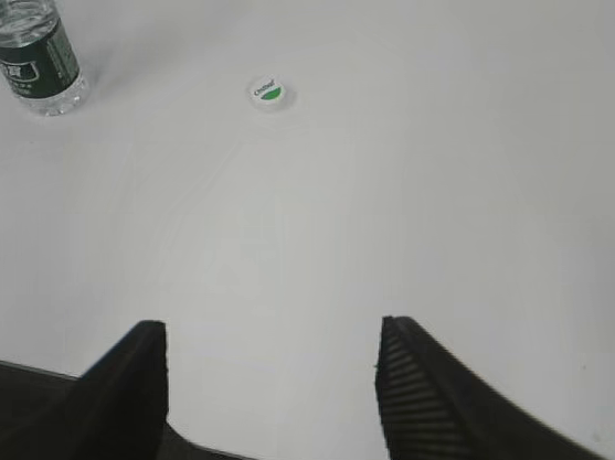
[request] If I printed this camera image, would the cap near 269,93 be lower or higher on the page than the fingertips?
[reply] Higher.
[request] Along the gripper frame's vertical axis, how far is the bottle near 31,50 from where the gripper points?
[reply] 3.8 centimeters up.
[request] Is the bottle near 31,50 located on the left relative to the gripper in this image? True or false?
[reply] True.
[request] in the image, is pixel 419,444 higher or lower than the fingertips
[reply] Lower.
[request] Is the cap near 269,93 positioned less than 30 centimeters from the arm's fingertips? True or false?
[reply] False.
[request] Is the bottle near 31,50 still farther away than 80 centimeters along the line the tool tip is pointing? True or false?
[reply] False.
